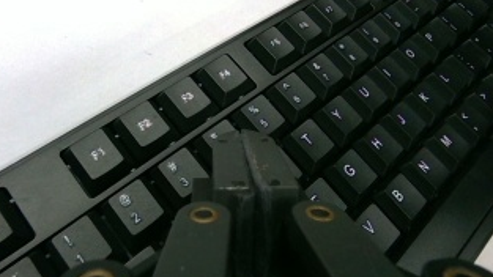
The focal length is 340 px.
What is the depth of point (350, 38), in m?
0.156
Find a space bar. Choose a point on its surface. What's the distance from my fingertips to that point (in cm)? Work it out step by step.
Where the fingertips would meet: pixel (241, 158), depth ≈ 11.4 cm
Space bar: pixel (443, 238), depth ≈ 12.6 cm
Forward = object depth - fingertip depth = 12.6 - 11.4 = 1.2 cm
Right of the fingertips ≈ 7.6 cm
Down from the fingertips ≈ 3.1 cm
Total distance = sqrt(forward^2 + right^2 + down^2) = sqrt(1.2^2 + 7.6^2 + 3.1^2) = 8.3 cm
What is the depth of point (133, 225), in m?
0.105
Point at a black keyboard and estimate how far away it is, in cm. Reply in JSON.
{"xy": [385, 76], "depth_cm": 15.1}
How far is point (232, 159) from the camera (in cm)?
8.9
